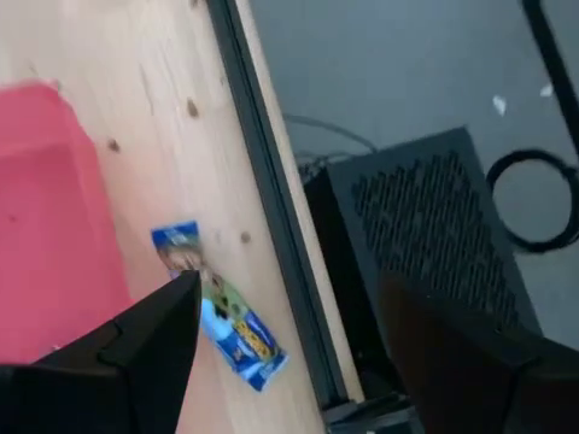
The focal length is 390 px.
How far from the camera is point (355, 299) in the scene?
604 millimetres

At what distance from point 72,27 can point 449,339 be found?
33.8cm

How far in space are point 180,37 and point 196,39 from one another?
0.01m

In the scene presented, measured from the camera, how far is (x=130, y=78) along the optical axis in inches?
11.46

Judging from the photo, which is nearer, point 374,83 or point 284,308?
point 284,308

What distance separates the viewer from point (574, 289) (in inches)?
50.49

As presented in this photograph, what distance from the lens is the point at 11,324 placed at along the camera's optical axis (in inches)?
10.03

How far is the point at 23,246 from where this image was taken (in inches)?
10.34

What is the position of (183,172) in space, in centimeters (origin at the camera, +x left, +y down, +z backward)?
(8.0, -3.3, -28.8)

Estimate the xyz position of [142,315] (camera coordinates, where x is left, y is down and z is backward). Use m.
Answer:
(0.028, 0.019, -0.072)

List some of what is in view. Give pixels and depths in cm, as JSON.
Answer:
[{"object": "black box", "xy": [432, 229], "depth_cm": 61.3}]

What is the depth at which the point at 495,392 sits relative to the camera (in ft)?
0.22

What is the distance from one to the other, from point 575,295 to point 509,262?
87.0cm

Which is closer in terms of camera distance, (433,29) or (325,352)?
(325,352)

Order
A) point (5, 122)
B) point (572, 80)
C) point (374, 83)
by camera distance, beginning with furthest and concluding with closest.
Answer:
point (572, 80)
point (374, 83)
point (5, 122)

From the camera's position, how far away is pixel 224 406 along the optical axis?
0.27 m

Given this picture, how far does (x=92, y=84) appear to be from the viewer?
0.938 ft

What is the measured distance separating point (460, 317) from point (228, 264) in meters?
0.22
